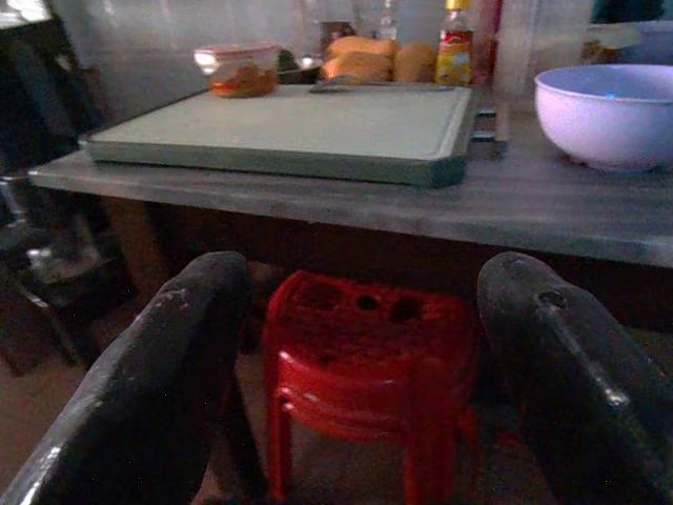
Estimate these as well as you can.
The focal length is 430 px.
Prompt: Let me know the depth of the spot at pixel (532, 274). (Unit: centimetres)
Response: 8.2 centimetres

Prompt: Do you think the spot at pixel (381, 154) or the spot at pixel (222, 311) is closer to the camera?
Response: the spot at pixel (222, 311)

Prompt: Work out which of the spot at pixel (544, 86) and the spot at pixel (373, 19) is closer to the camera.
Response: the spot at pixel (544, 86)

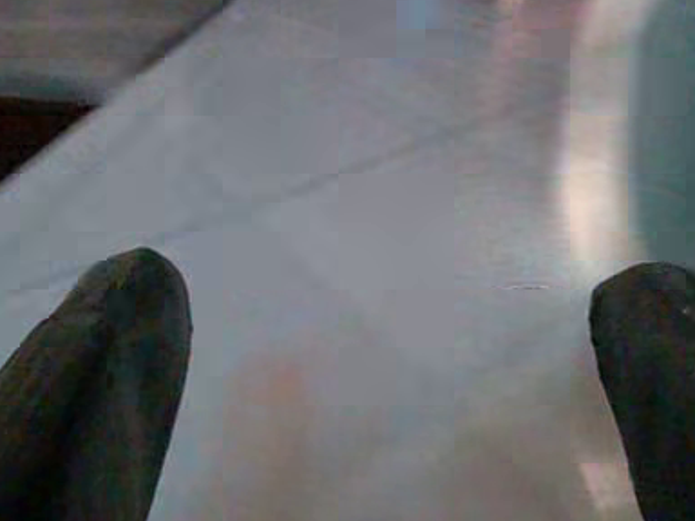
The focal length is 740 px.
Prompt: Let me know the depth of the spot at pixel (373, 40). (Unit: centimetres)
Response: 46.1 centimetres

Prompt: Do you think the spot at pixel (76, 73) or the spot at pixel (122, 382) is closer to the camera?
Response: the spot at pixel (122, 382)

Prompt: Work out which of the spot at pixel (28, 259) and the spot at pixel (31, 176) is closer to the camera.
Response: the spot at pixel (28, 259)

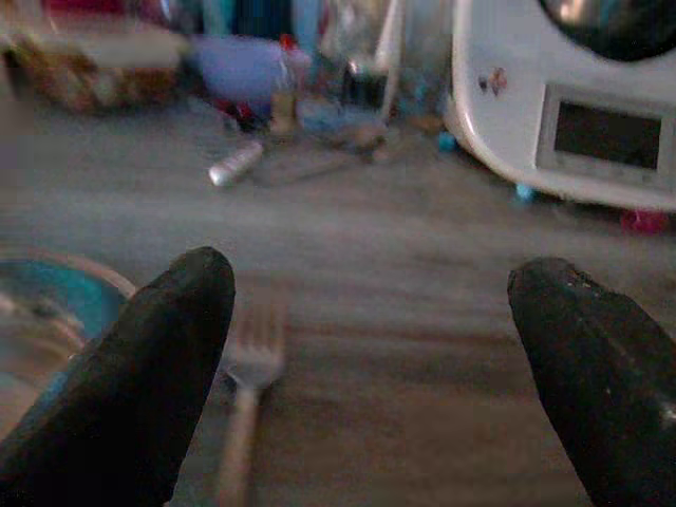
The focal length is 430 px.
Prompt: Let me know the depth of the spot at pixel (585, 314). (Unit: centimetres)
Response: 7.3 centimetres

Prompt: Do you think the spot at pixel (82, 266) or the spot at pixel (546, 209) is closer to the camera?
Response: the spot at pixel (82, 266)

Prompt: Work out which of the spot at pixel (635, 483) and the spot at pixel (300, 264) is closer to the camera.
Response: the spot at pixel (635, 483)

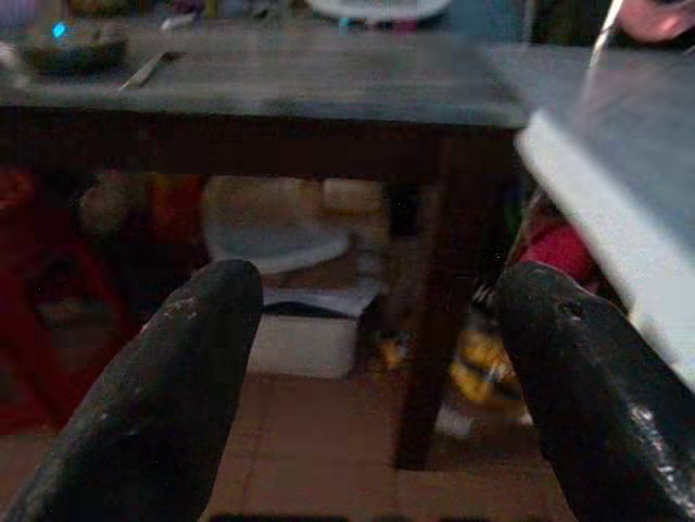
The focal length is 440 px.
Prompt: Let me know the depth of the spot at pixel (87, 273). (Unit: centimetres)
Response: 90.2 centimetres

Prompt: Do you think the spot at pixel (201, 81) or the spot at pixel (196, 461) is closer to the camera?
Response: the spot at pixel (196, 461)

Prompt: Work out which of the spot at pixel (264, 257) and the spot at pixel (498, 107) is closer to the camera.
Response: the spot at pixel (498, 107)

